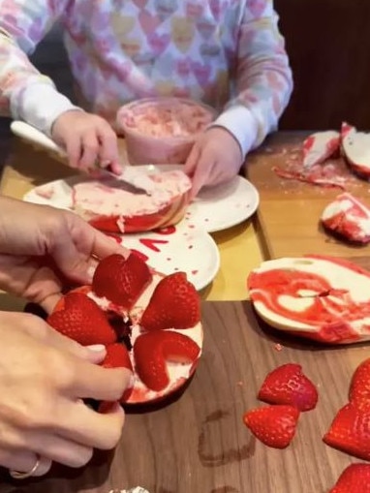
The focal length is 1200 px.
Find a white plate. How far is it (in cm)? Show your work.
Position in the image: (155, 244)
Edges: (31, 190), (219, 267)
Apparent size = sqrt((219 - 31)^2 + (267 - 190)^2) = 203 px
True size: about 17.4 cm
Depth = focal length * true size / apparent size = 1200 * 17.4 / 203 = 102.9 cm
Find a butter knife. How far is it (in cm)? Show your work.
Position in the image: (53, 147)
Edges: (11, 126), (154, 188)
Apparent size = sqrt((154 - 11)^2 + (188 - 126)^2) = 156 px
True size: about 14.5 cm
Depth = focal length * true size / apparent size = 1200 * 14.5 / 156 = 111.5 cm
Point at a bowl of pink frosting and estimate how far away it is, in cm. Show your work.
Position in the image: (162, 128)
Edges: (118, 134), (214, 117)
Apparent size = sqrt((214 - 118)^2 + (134 - 117)^2) = 97 px
True size: about 9.4 cm
Depth = focal length * true size / apparent size = 1200 * 9.4 / 97 = 116.3 cm
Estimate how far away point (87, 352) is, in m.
0.84
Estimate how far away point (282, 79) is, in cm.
120.9
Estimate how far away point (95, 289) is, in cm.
93.2
